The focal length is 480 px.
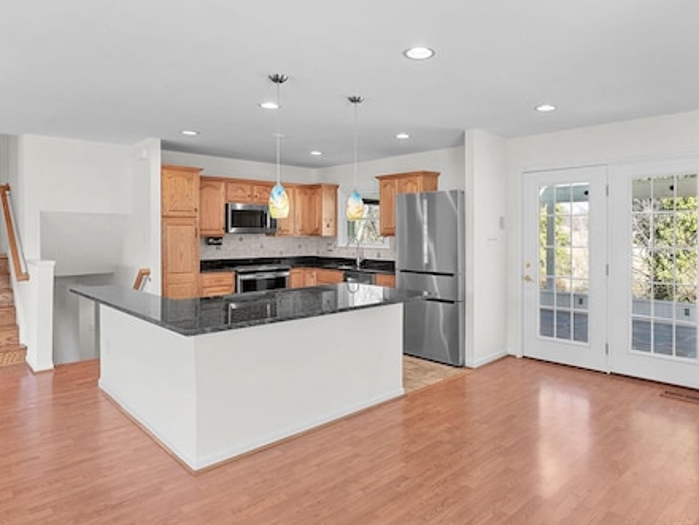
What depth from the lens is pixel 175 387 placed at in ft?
10.6

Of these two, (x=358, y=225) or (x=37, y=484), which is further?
(x=358, y=225)

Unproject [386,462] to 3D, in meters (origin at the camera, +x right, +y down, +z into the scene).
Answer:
(0.25, 1.22, 3.03)

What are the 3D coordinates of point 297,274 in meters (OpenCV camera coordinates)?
(-0.75, 0.17, 7.50)

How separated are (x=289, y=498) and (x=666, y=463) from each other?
2225mm

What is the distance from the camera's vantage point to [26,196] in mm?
5557

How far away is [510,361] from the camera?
16.7 ft

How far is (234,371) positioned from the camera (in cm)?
319

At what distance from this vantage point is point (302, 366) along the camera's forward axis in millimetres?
3526

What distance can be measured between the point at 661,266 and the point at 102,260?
6.53 m

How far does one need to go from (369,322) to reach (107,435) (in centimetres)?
196

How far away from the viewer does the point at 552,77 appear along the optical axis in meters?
3.06

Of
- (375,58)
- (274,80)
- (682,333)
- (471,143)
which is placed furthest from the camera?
(471,143)

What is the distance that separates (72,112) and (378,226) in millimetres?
3859

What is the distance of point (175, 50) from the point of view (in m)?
2.85

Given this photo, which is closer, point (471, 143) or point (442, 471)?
point (442, 471)

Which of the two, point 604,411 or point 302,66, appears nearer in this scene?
point 302,66

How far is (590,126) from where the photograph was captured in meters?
4.45

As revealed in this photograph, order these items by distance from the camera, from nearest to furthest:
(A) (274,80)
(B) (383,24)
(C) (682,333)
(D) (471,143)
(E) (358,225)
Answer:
1. (B) (383,24)
2. (A) (274,80)
3. (C) (682,333)
4. (D) (471,143)
5. (E) (358,225)

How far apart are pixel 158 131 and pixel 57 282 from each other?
3273mm

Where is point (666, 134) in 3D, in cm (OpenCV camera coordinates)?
(285, -115, 395)

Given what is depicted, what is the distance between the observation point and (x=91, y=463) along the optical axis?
10.4 feet

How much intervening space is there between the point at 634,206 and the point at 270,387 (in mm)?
3597
